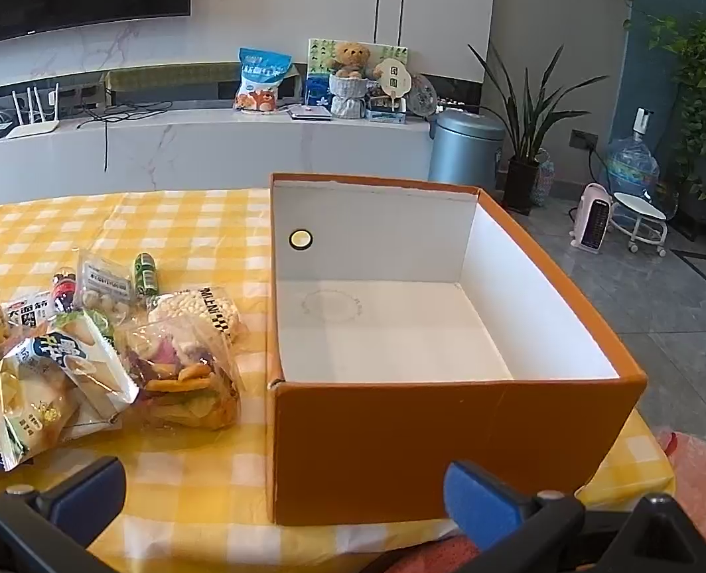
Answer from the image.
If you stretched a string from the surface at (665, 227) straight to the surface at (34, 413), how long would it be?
~221 cm.
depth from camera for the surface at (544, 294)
~36 cm.
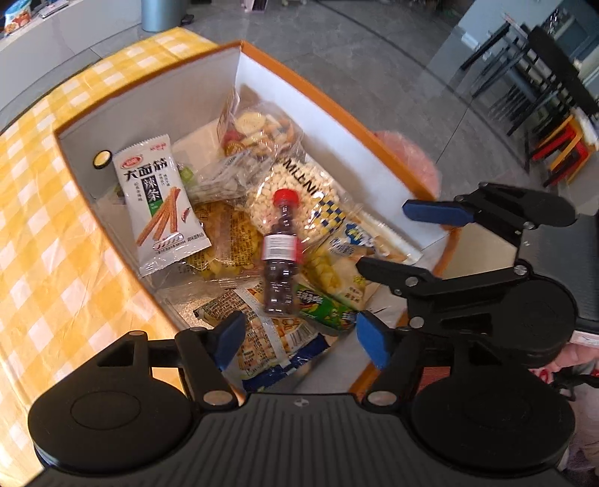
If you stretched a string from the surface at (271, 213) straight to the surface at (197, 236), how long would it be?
~6 cm.
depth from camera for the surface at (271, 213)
~21 cm.
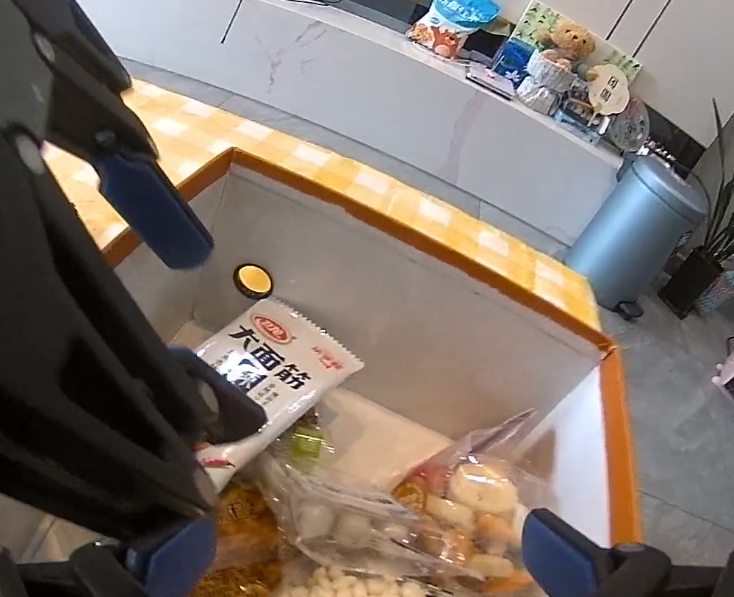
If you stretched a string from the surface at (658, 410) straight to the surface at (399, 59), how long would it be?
~109 cm.
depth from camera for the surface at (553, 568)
~10 cm.
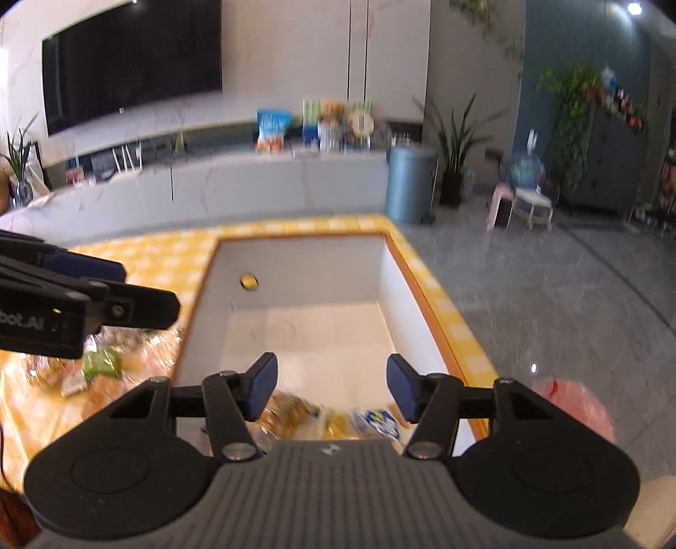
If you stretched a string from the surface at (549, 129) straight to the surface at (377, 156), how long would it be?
~146 cm.
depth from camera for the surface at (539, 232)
~163 cm.
